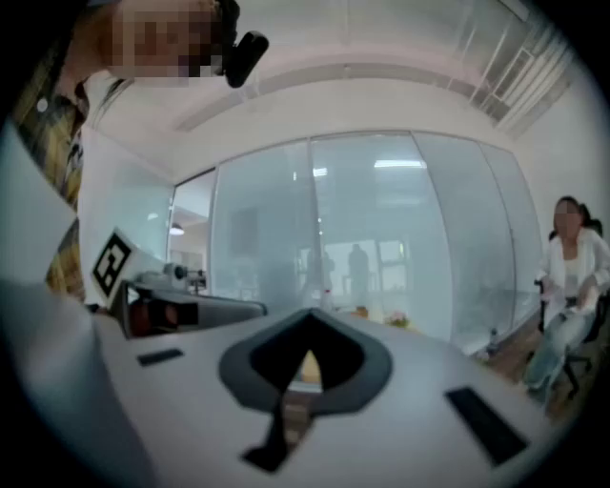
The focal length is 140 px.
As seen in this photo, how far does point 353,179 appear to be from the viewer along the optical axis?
1.138 metres

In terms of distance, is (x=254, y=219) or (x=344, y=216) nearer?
(x=344, y=216)

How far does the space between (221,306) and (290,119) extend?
1.945m

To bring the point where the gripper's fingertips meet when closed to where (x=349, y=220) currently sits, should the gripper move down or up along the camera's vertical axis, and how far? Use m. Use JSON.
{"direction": "up", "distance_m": 0.215}

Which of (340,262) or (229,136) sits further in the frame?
(229,136)

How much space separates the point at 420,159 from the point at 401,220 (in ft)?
2.261

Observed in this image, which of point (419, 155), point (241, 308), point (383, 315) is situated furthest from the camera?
point (419, 155)

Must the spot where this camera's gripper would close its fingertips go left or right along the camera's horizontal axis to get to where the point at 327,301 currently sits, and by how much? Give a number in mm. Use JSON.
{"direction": "right", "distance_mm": 148}

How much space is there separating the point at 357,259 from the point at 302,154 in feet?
3.552

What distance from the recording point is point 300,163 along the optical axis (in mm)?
1250

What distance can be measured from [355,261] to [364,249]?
118 mm

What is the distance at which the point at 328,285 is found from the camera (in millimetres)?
1046

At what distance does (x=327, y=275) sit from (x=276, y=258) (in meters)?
0.424

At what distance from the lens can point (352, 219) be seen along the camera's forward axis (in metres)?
1.089

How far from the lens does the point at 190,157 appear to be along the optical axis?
1639 mm

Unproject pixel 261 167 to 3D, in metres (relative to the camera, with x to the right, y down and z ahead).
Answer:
(-0.465, -0.751, 1.325)

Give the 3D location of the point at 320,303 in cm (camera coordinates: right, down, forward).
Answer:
(9.8, 46.6, 102.4)

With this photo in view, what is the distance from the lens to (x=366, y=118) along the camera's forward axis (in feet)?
3.933

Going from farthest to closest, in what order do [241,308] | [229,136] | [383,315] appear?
[229,136] → [383,315] → [241,308]

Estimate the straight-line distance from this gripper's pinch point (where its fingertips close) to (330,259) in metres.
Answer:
0.990

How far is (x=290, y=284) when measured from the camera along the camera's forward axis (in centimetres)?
109.0

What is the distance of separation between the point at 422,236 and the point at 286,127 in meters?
1.736

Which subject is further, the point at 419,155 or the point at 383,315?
the point at 419,155

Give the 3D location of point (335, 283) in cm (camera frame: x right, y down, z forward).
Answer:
(20.5, 31.5, 103.9)

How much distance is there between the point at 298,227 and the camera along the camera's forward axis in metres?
1.152

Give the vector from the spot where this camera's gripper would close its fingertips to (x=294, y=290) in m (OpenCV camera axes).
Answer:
(-0.098, 0.325, 0.970)

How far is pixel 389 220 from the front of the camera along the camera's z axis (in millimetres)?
1027
